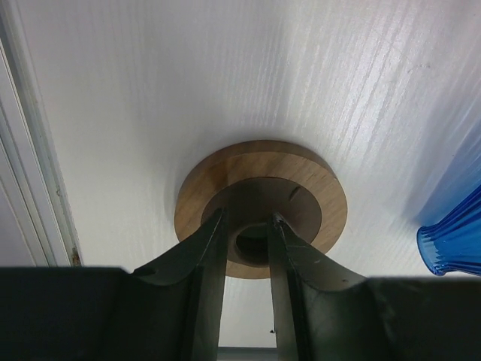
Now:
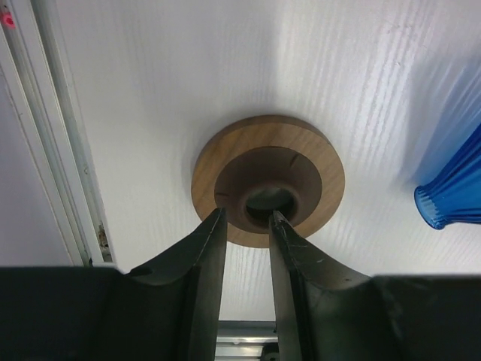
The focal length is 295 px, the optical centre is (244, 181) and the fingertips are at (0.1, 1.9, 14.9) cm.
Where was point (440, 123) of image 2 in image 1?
[452, 166]
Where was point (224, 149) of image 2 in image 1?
[216, 175]
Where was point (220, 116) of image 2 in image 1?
[215, 138]
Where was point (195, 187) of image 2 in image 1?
[179, 215]
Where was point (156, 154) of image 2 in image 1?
[139, 179]
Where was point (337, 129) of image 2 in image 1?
[344, 164]
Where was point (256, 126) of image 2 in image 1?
[256, 154]
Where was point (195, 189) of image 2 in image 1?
[178, 217]
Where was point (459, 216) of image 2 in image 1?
[461, 264]
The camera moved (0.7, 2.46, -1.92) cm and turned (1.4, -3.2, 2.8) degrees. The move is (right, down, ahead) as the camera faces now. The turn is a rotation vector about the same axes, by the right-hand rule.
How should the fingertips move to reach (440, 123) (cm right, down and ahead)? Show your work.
Match in image 1: (452, 166)
Lens distortion: small
Without the rotation = (452, 166) rotated by (-1.4, 3.2, -2.8) degrees = (477, 162)
Disparity in y = 162 - 123 = 39 px
Pixels from centre = 162 - 181 = -19 px
Depth = (focal length * move down - pixels from centre * move ahead) / disparity = (295 * 2.46 - (-19) * (-1.92)) / 39 = (725.7 - 36.48) / 39 = 689.22 / 39 = 17.7 cm
Right of the camera: about 12.0 cm
Down from the camera: about -3.5 cm
Offset = (right, down, depth) - fingertips = (12.0, -3.5, 17.7) - (0.1, 1.9, 14.9) = (11.9, -5.4, 2.8) cm
Between the fingers? no
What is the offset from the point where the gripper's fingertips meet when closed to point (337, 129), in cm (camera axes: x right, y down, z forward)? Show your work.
Match in image 1: (344, 164)
Lens distortion: small
Without the rotation = (344, 164) rotated by (-1.4, 3.2, -2.8) degrees = (362, 166)
Disparity in y = 166 - 129 = 37 px
Pixels from centre = 166 - 181 = -15 px
Depth = (focal length * move down - pixels from centre * move ahead) / disparity = (295 * 2.46 - (-15) * (-1.92)) / 37 = (725.7 - 28.8) / 37 = 696.9 / 37 = 18.8 cm
Right of the camera = (x - centre x) * depth / focal length = (337 - 244) * 18.8 / 295 = 5.9 cm
Down from the camera = (y - centre y) * depth / focal length = (129 - 181) * 18.8 / 295 = -3.3 cm
Offset = (right, down, depth) - fingertips = (5.9, -3.3, 18.8) - (0.1, 1.9, 14.9) = (5.8, -5.2, 3.9) cm
Between the fingers? no
